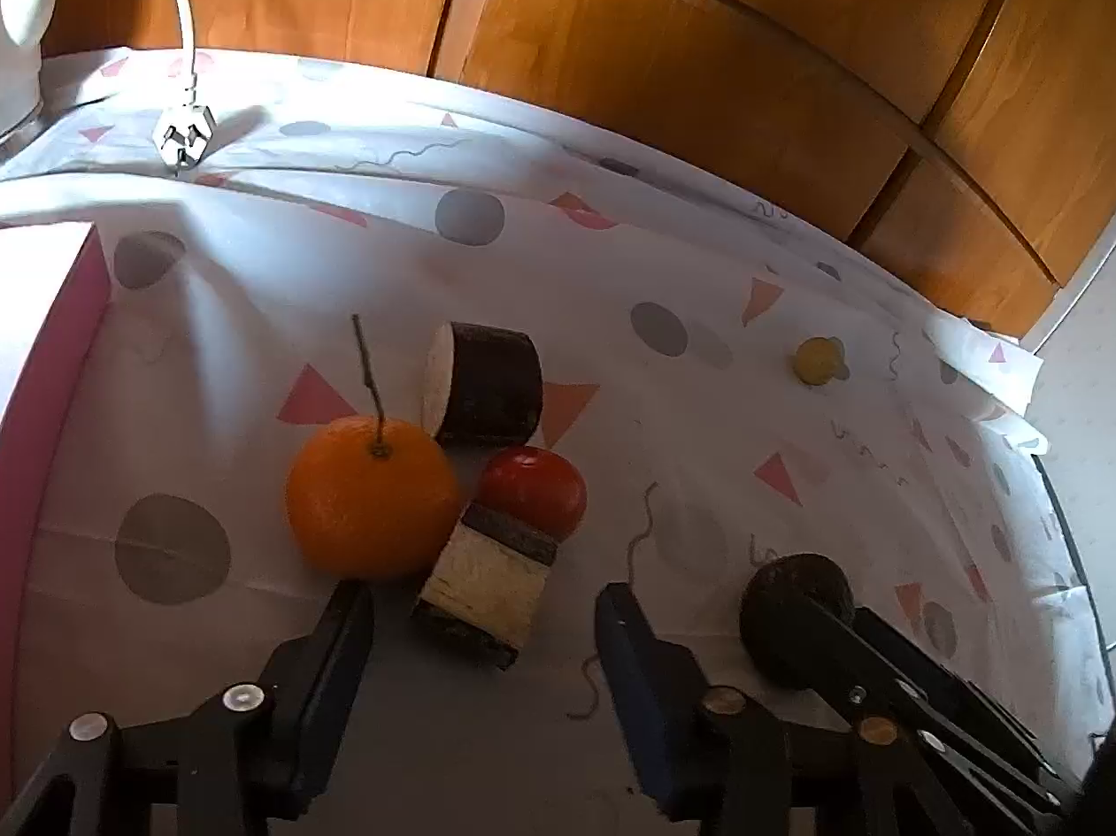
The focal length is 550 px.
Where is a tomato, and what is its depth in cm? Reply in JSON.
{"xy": [533, 486], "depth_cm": 13.7}
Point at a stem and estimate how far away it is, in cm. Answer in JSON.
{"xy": [380, 449], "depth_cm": 11.7}
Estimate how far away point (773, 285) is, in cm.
26.0
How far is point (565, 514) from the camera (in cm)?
14.0
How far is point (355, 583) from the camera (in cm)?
11.2
